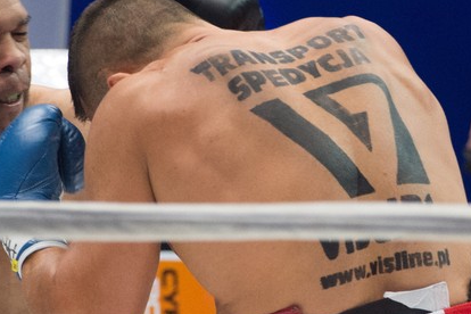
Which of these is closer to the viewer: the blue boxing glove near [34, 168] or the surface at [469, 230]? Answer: the surface at [469, 230]
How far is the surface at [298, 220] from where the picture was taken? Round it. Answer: about 1.7 m
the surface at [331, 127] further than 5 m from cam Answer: no
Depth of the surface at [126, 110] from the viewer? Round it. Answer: about 2.3 m
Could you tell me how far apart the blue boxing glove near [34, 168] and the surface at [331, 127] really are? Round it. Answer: about 0.4 m
